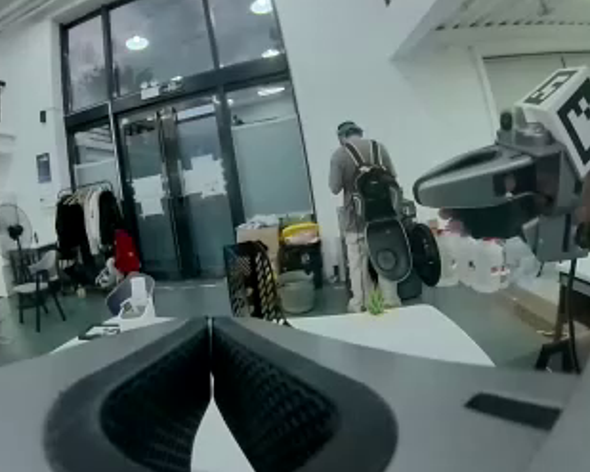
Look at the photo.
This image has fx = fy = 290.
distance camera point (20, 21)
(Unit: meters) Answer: About 2.46 metres.
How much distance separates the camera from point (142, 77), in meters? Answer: About 3.24 metres.
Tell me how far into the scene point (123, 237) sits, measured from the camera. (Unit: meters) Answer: About 3.25 metres.
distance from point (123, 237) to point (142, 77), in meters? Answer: About 2.32 metres.
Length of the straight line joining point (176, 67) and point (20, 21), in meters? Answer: About 3.21 metres.
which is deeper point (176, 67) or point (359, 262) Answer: Point (176, 67).
